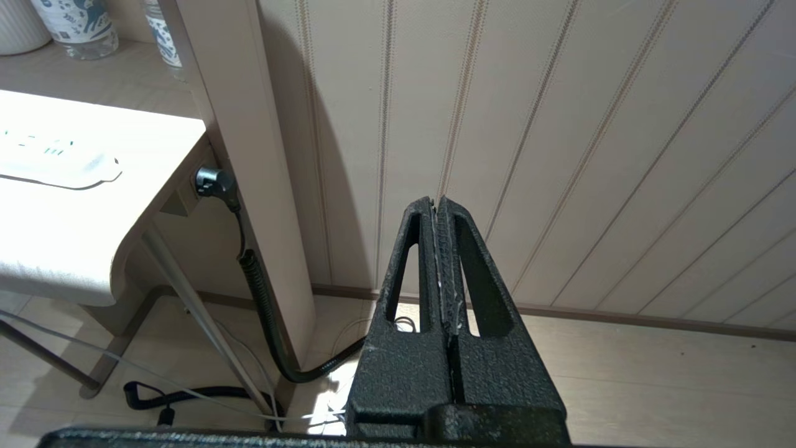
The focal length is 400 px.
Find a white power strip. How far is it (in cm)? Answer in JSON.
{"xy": [45, 159], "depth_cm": 36.6}
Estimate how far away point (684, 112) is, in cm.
57.7
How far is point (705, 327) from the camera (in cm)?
103.7
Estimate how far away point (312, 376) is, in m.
1.008
